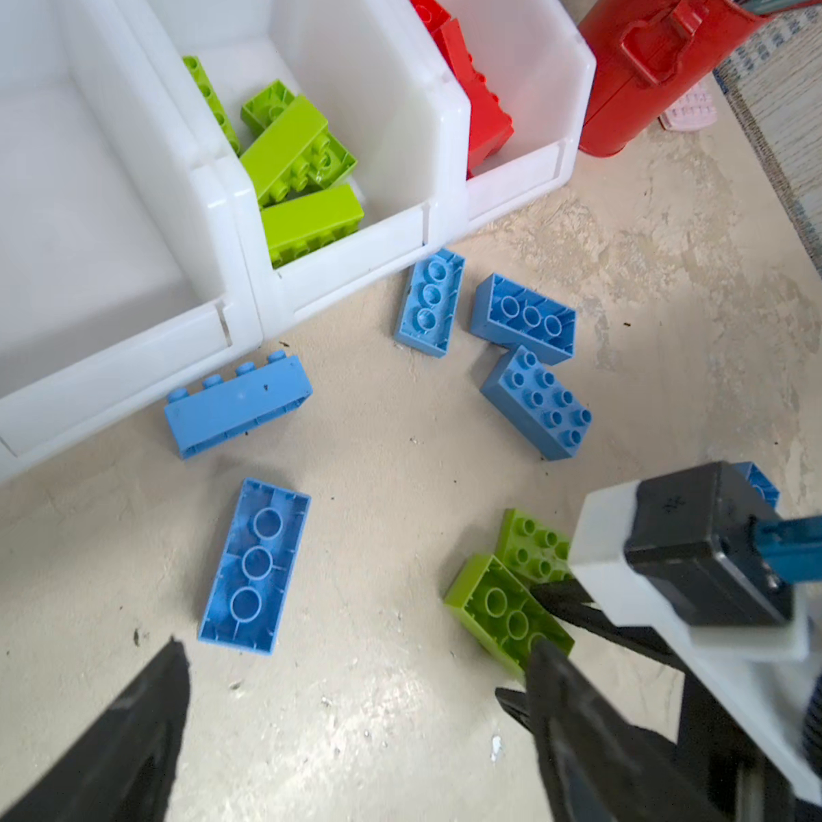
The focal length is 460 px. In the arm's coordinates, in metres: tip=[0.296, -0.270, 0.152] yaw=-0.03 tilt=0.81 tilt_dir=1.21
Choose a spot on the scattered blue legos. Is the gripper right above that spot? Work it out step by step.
Scattered blue legos: at (255, 565)
Going straight down, the gripper lands at: (266, 601)
Error right in the picture: about -0.005 m
Error up in the picture: about 0.014 m
Picture right, in the arm's axes = (cos(yaw), sin(yaw)) = (cos(-0.03), sin(-0.03)) = (1.000, -0.030)
Picture up, in the arm's axes = (-sin(yaw), cos(yaw)) = (0.030, 1.000)
Move = error right * picture right + error up * picture up = -0.005 * (1.000, -0.030) + 0.014 * (0.030, 1.000) = (-0.005, 0.014) m
New position = tip + move = (0.296, -0.270) + (-0.005, 0.014) = (0.291, -0.256) m
Length of the move = sqrt((-0.005)^2 + 0.014^2) = 0.015 m
Lined up (within 0.02 m)? 0.015 < 0.02, so yes
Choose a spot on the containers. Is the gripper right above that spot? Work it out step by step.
Containers: at (344, 273)
Going straight down, the gripper lands at: (266, 601)
Error right in the picture: about 0.028 m
Error up in the picture: about 0.143 m
Picture right, in the arm's axes = (cos(yaw), sin(yaw)) = (cos(-0.03), sin(-0.03)) = (1.000, -0.030)
Picture up, in the arm's axes = (-sin(yaw), cos(yaw)) = (0.030, 1.000)
Move = error right * picture right + error up * picture up = 0.028 * (1.000, -0.030) + 0.143 * (0.030, 1.000) = (0.032, 0.142) m
New position = tip + move = (0.296, -0.270) + (0.032, 0.142) = (0.328, -0.128) m
Length of the move = sqrt(0.032^2 + 0.142^2) = 0.146 m
Lined up (within 0.02 m)? 0.146 >= 0.02, so no
